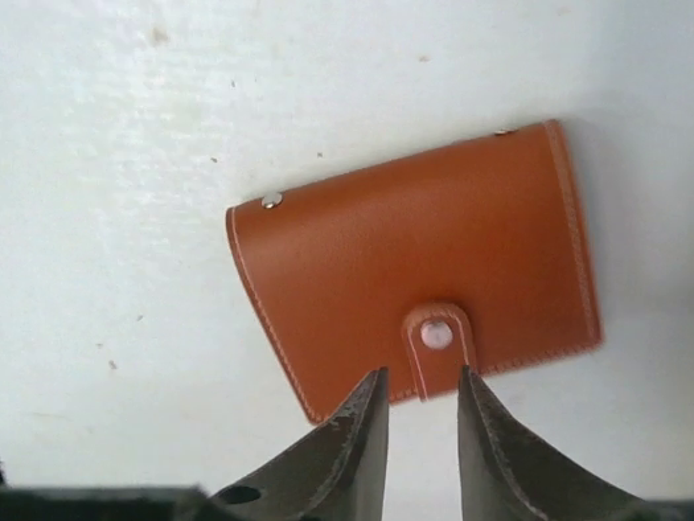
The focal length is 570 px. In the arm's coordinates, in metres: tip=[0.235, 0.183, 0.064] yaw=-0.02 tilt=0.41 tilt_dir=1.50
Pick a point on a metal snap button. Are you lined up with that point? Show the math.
Metal snap button: at (436, 333)
Where the gripper would land: (420, 321)
Error right in the image ≈ 0.005 m
Error up in the image ≈ -0.004 m
Image right, in the arm's axes = (cos(yaw), sin(yaw)) = (cos(-0.02), sin(-0.02)) = (1.000, -0.020)
Image up, in the arm's axes = (-sin(yaw), cos(yaw)) = (0.020, 1.000)
Move = error right * image right + error up * image up = 0.005 * (1.000, -0.020) + (-0.004) * (0.020, 1.000) = (0.005, -0.004) m
Goal = tip + move = (0.235, 0.183) + (0.005, -0.004) = (0.240, 0.179) m
Length of the move = sqrt(0.005^2 + (-0.004)^2) = 0.006 m
Lined up (within 0.02 m)? 0.006 < 0.02, so yes
